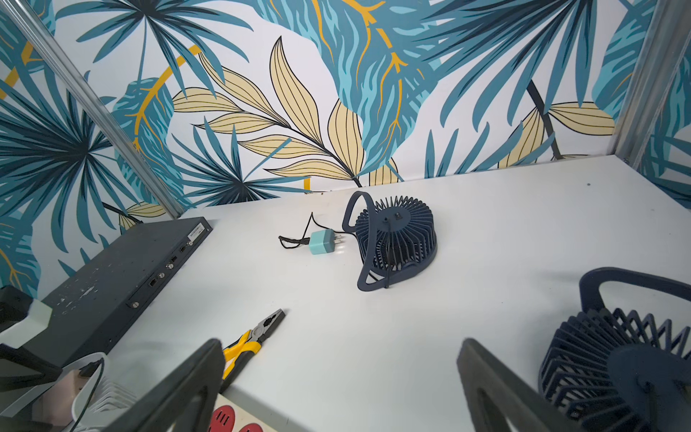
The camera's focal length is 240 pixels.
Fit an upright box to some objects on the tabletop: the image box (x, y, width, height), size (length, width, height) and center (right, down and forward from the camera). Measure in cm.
- dark blue fan: [342, 191, 95, 100]; [19.6, 13.5, 10.4]; [6.4, 0.4, 42.7] cm

